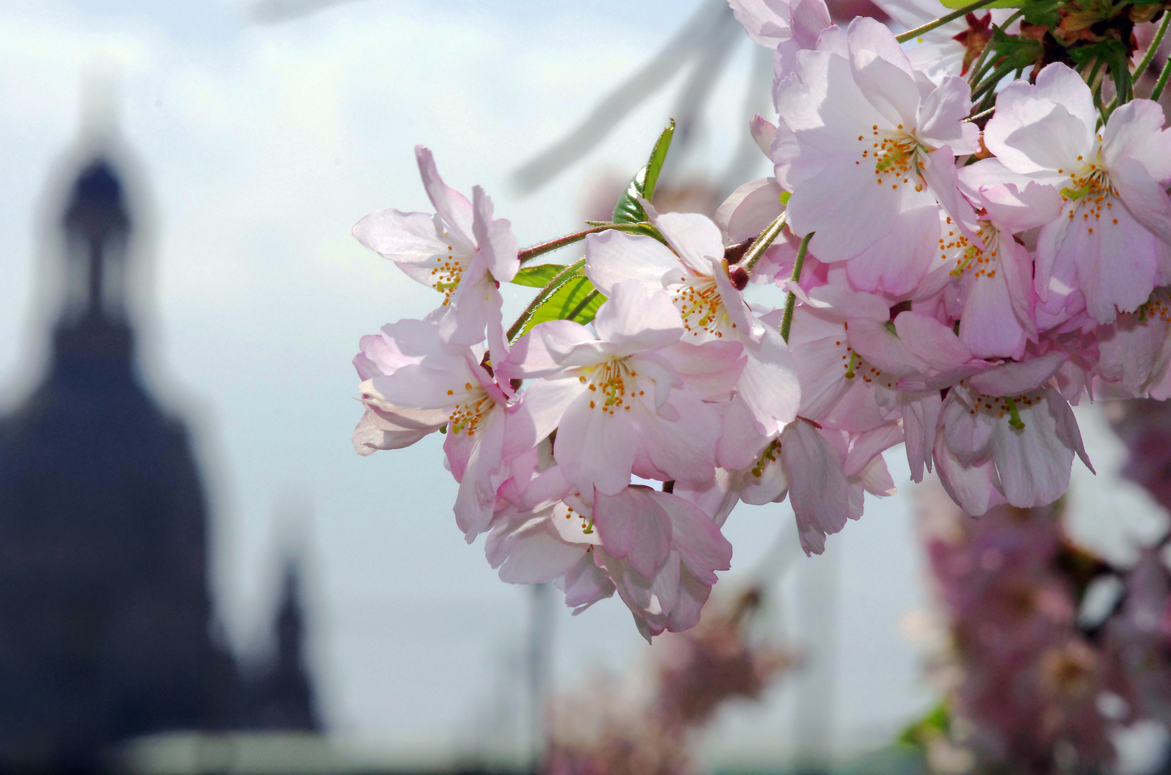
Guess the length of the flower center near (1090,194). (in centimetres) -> approx. 1.5 centimetres
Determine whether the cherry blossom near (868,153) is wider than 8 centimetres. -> nope
